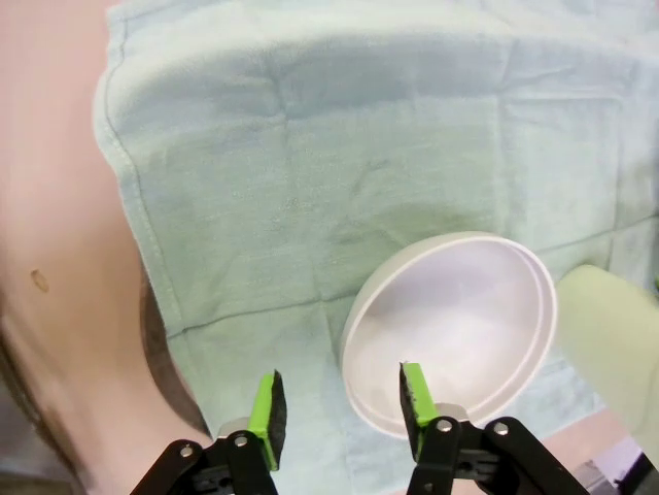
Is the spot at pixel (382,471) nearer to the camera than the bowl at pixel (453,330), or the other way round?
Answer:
bowl at pixel (453,330)
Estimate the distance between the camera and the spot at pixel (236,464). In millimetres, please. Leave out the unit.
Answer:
86
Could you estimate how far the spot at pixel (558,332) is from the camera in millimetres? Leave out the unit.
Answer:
214
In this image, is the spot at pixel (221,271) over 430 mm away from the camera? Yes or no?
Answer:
No.
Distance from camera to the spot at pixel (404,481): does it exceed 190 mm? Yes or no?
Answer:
Yes.
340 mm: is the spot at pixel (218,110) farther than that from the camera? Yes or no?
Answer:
No.
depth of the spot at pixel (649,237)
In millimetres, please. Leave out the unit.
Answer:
227
